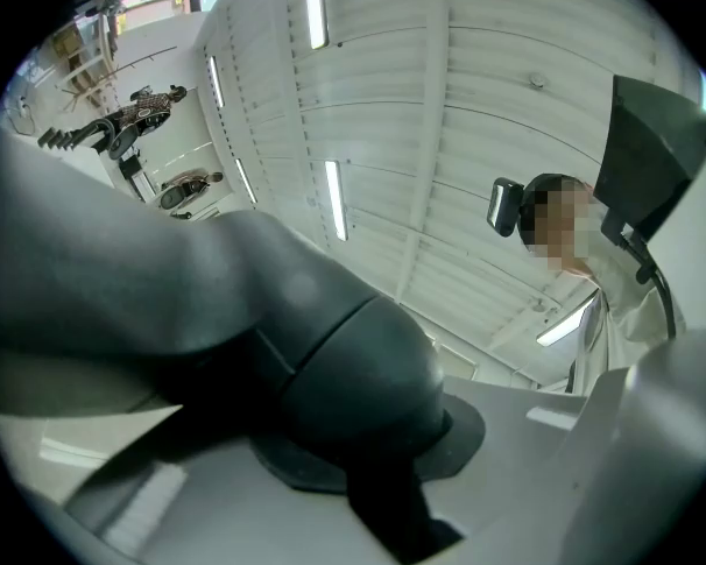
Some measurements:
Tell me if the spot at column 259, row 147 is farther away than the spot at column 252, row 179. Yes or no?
no
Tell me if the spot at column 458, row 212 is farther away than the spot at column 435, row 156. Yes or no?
yes
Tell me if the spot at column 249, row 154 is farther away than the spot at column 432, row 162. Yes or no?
yes
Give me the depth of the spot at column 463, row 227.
161 cm.
